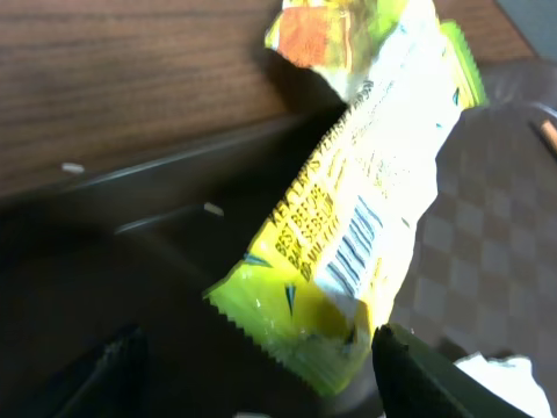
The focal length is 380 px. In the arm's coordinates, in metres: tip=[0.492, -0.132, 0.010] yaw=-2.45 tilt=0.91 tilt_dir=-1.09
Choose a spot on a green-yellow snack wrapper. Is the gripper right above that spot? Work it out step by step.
Green-yellow snack wrapper: at (305, 294)
Spot straight below the gripper: (260, 343)
Error right in the image ≈ 0.005 m
Error up in the image ≈ 0.010 m
Image right, in the arm's axes = (cos(yaw), sin(yaw)) = (cos(-2.45), sin(-2.45)) = (-0.770, -0.638)
Image up, in the arm's axes = (-sin(yaw), cos(yaw)) = (0.638, -0.770)
Move = error right × image right + error up × image up = 0.005 × (-0.770, -0.638) + 0.010 × (0.638, -0.770) = (0.003, -0.011) m
New position = tip + move = (0.492, -0.132) + (0.003, -0.011) = (0.495, -0.143) m
Length of the move = √(0.003² + (-0.011)²) = 0.011 m
Lined up (within 0.02 m)? 0.011 < 0.02, so yes
